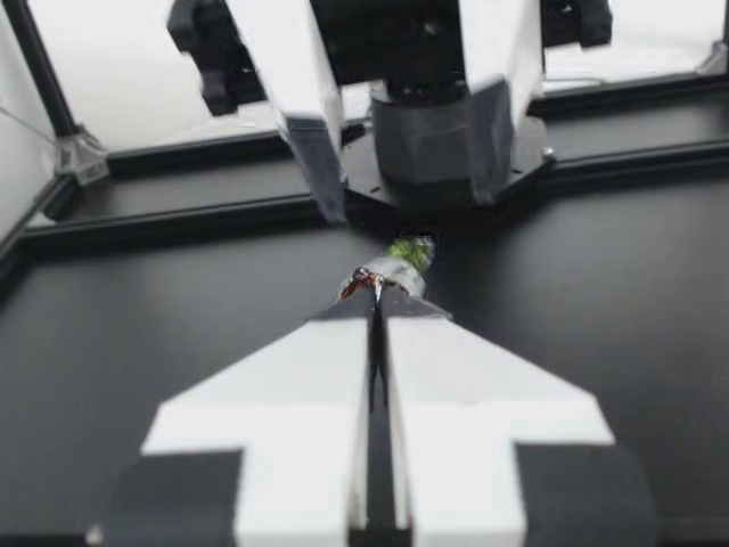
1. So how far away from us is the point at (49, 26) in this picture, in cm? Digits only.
79.0
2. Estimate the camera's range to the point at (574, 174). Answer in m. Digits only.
0.633
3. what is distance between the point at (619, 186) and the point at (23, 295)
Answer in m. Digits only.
0.523
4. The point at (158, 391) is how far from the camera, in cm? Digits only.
49.7
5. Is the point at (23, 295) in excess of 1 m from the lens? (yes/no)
no
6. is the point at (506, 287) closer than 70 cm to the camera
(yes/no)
yes
